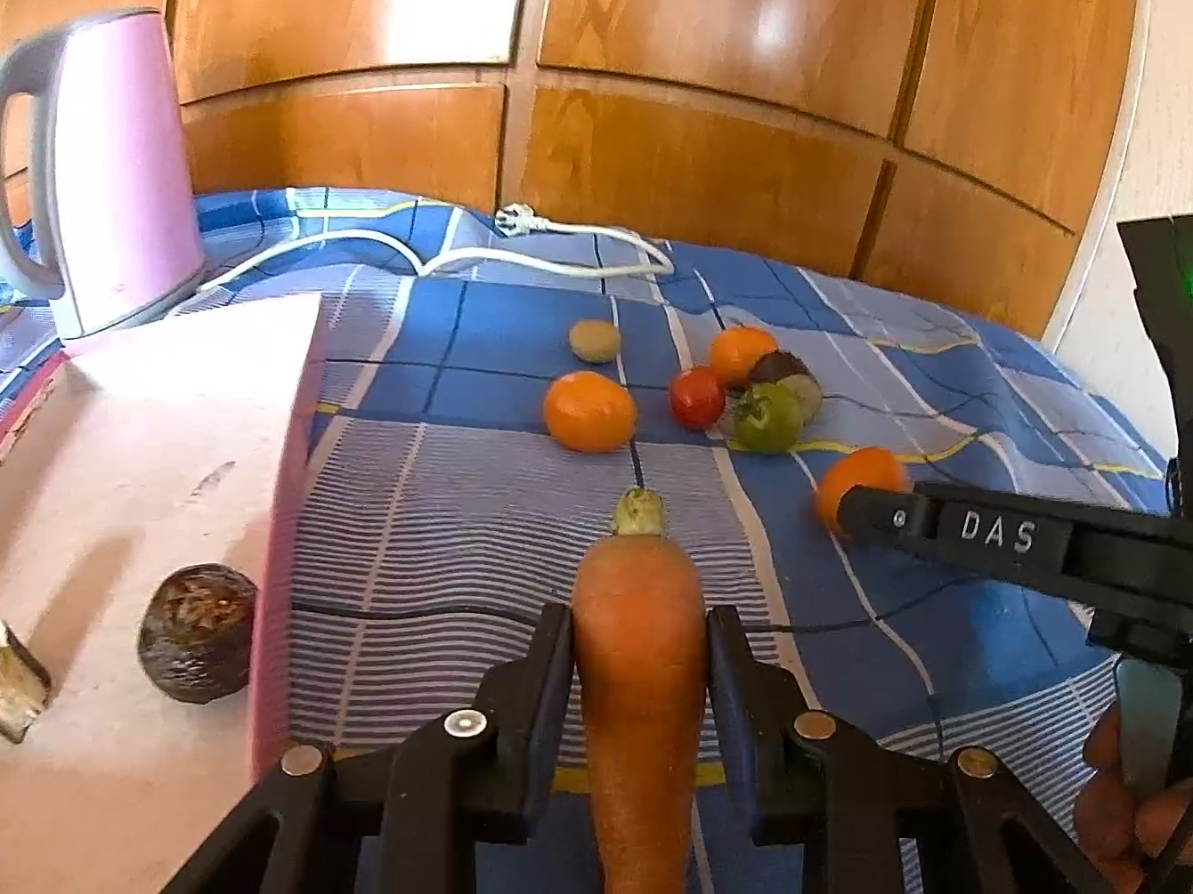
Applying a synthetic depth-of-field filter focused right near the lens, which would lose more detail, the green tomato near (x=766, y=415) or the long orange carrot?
The green tomato.

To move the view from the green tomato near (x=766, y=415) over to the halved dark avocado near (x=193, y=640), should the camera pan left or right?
Left.

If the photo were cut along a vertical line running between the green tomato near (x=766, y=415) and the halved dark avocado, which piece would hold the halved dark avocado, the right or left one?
Left.

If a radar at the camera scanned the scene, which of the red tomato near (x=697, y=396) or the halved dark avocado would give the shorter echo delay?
The halved dark avocado.

